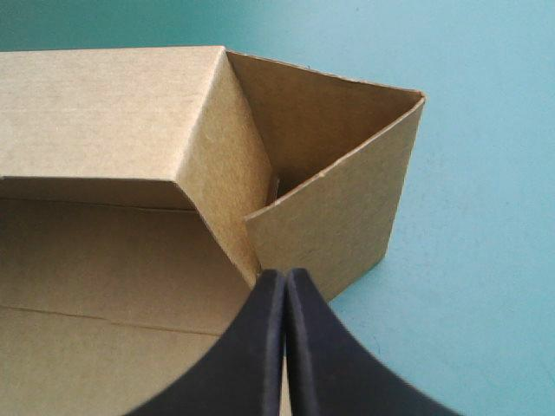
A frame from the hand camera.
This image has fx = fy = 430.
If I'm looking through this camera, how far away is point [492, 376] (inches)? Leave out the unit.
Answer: 12.0
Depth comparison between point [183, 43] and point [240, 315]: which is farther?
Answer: point [183, 43]
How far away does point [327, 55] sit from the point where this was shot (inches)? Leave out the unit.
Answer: 17.2
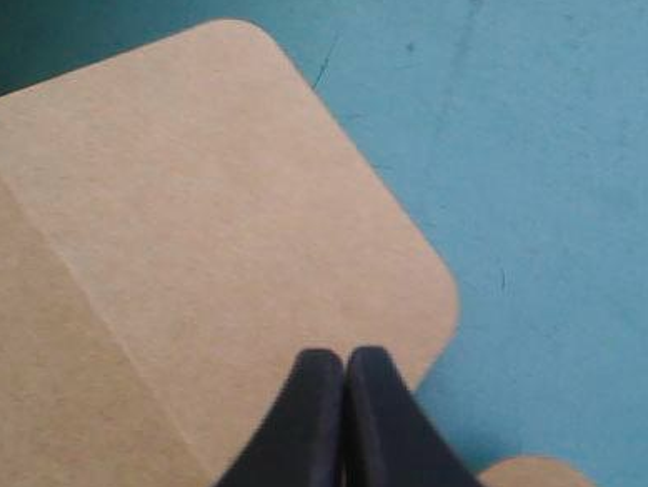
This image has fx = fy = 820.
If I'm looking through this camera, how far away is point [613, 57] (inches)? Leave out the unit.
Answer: 13.2
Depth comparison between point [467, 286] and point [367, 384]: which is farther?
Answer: point [467, 286]
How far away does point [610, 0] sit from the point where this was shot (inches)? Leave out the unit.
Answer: 13.4
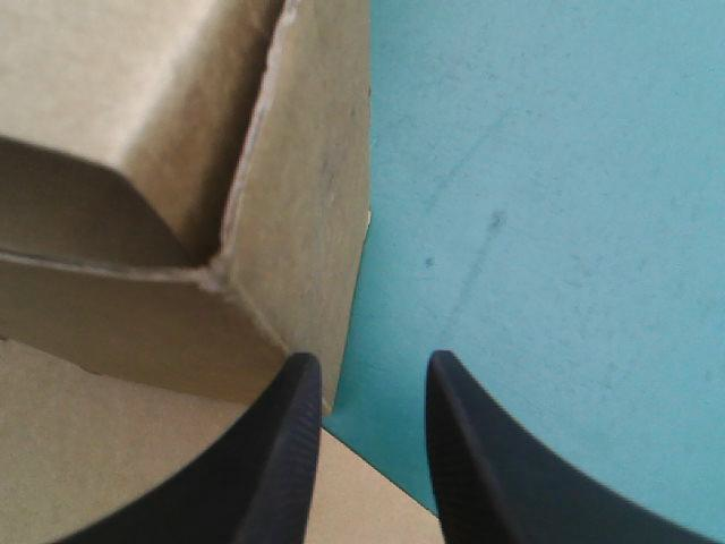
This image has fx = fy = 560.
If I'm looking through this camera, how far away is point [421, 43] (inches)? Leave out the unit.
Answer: 11.5
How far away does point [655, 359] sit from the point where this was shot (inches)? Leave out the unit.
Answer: 9.8
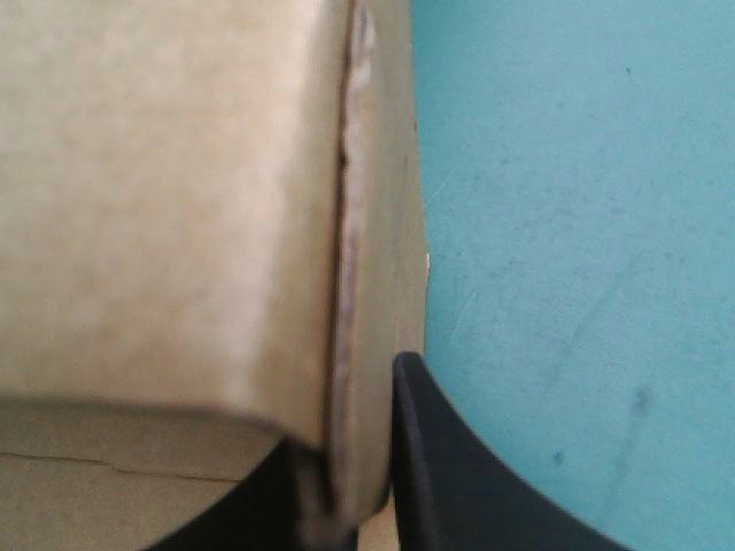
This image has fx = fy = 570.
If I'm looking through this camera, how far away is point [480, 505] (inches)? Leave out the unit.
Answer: 2.7
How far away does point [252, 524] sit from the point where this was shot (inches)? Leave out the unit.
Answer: 2.5
